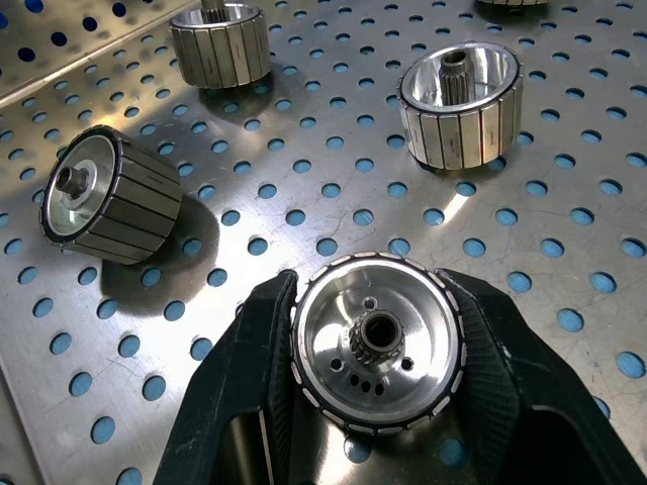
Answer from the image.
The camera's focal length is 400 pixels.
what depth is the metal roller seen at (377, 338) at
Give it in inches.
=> Roughly 3.5 inches.
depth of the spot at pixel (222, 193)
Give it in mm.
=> Looks like 136 millimetres.
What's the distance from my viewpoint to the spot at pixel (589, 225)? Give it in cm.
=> Roughly 11.1 centimetres.
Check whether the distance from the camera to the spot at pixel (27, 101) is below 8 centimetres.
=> No
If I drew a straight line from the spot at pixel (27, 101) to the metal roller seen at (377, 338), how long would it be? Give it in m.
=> It's about 0.198 metres.
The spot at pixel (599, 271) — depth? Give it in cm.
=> Roughly 10.4 centimetres.
